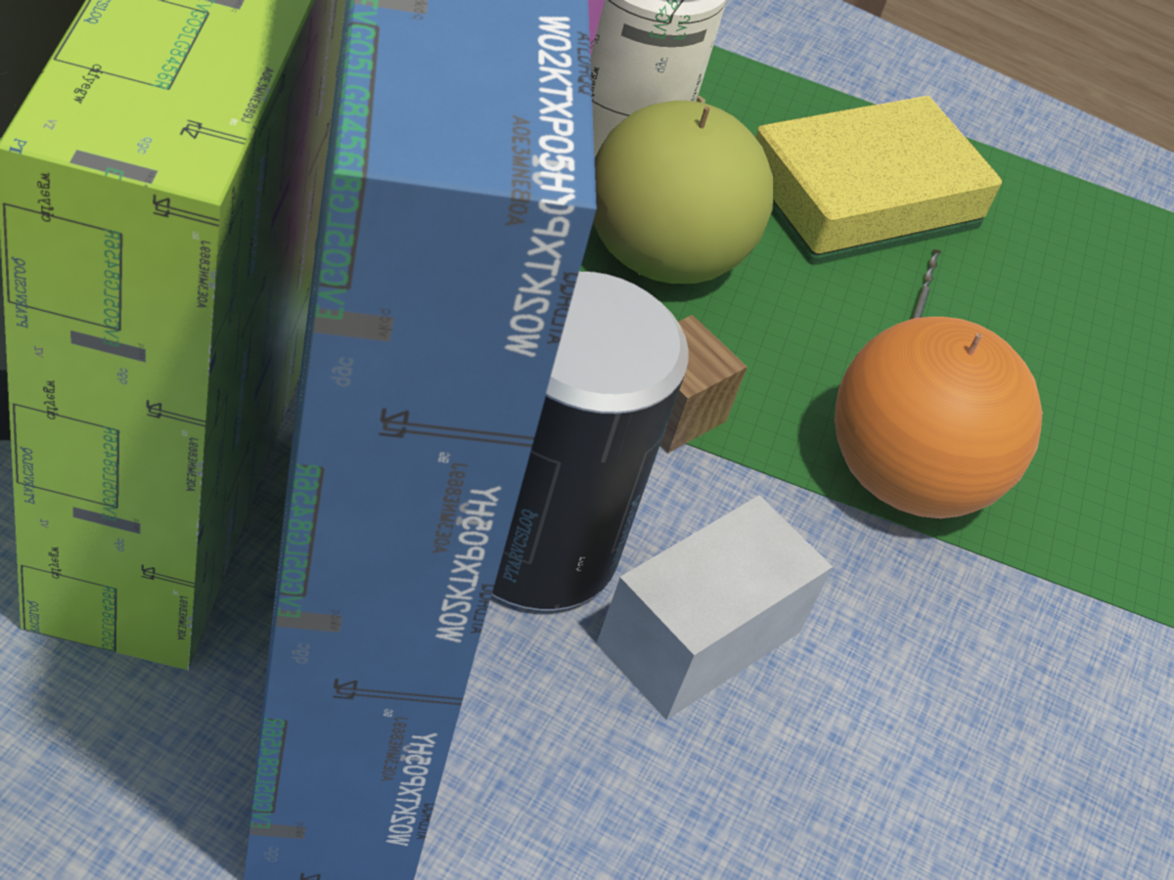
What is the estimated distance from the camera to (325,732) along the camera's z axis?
533 millimetres

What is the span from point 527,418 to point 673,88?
43.2 cm

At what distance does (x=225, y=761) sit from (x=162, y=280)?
0.195 m

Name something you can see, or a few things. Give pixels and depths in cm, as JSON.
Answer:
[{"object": "can", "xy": [592, 444], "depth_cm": 62.1}, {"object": "sponge", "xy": [875, 178], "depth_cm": 86.0}]

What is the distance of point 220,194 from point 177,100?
0.039 m

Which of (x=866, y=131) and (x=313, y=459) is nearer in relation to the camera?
(x=313, y=459)

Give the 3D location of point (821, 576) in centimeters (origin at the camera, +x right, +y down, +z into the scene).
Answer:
(8.7, 5.1, 68.3)

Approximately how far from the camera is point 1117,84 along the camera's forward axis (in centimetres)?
270.4

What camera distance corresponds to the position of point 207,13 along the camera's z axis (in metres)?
0.537

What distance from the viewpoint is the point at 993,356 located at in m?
0.727

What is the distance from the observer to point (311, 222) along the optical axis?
2.197 feet

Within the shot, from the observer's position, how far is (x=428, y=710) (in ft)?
1.724

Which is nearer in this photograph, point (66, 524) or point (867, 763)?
point (66, 524)

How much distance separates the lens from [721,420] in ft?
2.549

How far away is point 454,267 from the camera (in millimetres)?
395

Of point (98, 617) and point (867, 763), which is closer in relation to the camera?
point (98, 617)

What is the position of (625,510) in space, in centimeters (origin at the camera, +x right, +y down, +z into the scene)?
(1.4, 2.6, 66.4)

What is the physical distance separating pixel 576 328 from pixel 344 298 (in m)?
0.230
